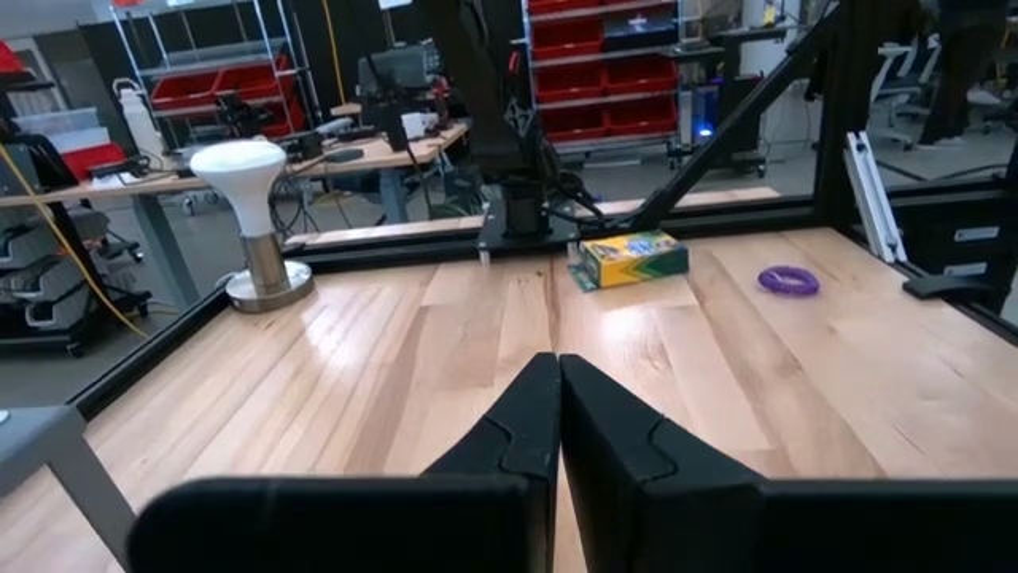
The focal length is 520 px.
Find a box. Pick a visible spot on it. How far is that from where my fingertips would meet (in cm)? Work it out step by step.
Where the fingertips would meet: at (560, 381), depth ≈ 11.0 cm
Box: at (627, 260), depth ≈ 52.8 cm
Forward = object depth − fingertip depth = 52.8 − 11.0 = 41.8 cm
Right of the fingertips ≈ 10.7 cm
Down from the fingertips ≈ -5.1 cm
Total distance = √(forward² + right² + down²) = √(41.8² + 10.7² + (-5.1)²) = 43.4 cm
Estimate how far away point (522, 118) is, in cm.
57.9
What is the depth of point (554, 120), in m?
3.779
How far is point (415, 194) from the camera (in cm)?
262.6
